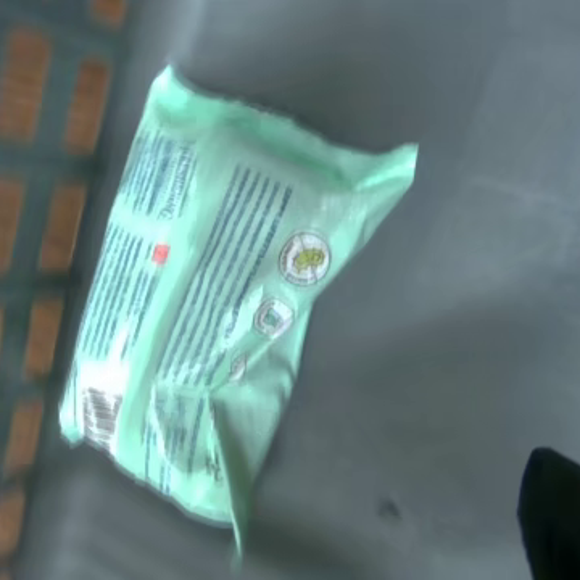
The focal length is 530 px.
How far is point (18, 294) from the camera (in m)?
0.15
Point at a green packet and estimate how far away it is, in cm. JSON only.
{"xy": [253, 203], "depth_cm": 13.2}
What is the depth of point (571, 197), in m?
0.13
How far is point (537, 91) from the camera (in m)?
0.13
